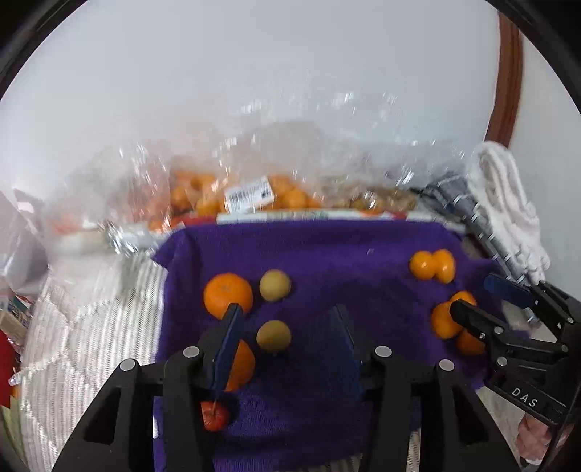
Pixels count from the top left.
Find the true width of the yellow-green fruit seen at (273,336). 2.6 cm
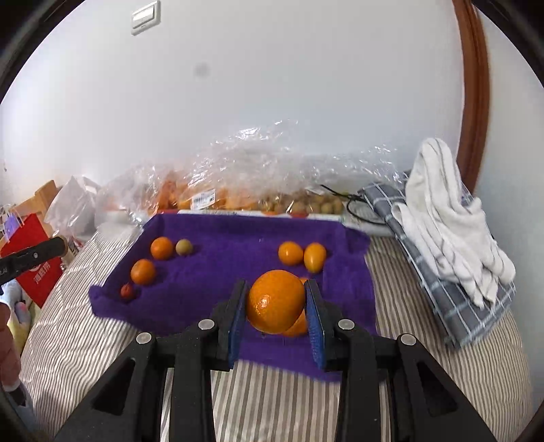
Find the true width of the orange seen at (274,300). 2.9 cm
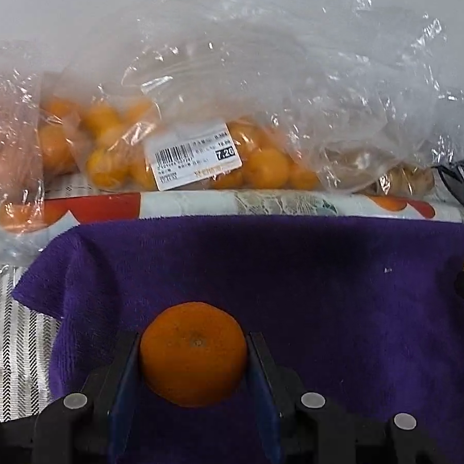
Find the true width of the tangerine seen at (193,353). 3.7 cm
